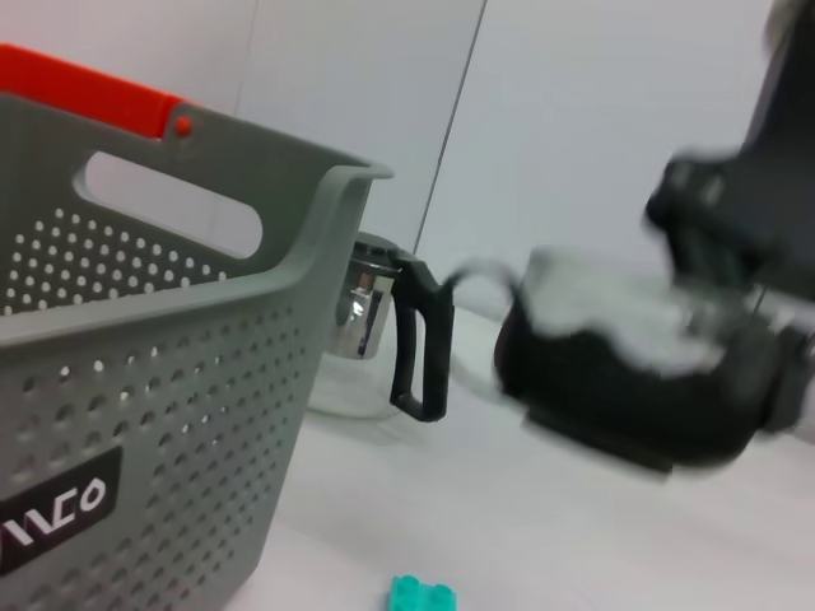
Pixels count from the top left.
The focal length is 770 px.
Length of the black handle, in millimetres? roughly 106mm
